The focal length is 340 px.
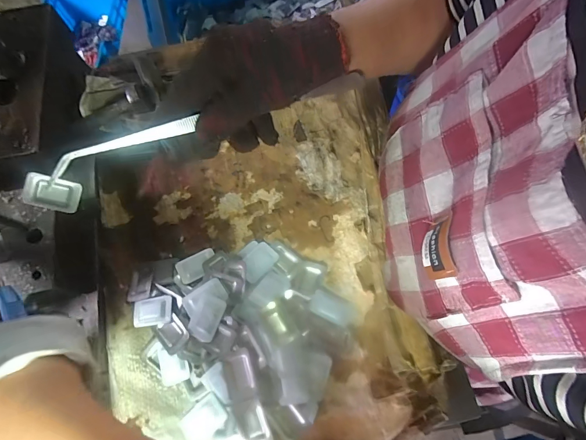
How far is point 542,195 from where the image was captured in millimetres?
167

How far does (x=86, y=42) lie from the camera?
1.337m

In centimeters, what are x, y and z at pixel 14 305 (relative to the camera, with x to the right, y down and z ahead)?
(-19.9, 6.1, 24.5)

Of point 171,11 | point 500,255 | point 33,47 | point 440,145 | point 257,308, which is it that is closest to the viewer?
point 500,255

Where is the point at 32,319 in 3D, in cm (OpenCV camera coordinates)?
(-15.8, 6.0, 20.8)

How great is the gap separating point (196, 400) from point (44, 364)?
0.173 metres

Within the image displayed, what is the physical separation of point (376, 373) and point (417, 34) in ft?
1.072

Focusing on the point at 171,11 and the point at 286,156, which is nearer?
the point at 286,156

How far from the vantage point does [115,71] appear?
16.80 inches

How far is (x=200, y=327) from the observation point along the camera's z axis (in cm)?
31.4

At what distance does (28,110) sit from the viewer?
34.7 cm

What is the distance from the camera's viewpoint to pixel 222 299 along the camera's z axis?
12.76 inches

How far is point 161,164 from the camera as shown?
382mm

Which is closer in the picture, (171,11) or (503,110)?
(503,110)

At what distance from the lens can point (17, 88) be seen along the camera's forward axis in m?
0.353

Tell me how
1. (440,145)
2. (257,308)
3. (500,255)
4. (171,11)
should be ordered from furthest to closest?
(171,11)
(257,308)
(440,145)
(500,255)

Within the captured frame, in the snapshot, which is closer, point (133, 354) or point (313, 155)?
point (133, 354)

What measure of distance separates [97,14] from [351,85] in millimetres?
1590

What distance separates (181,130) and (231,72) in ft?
0.221

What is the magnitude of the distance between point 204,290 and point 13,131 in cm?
24.6

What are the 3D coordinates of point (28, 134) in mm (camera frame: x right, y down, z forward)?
(-261, -85, 339)

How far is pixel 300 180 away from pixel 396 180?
0.125 metres

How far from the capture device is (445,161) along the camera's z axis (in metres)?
0.247
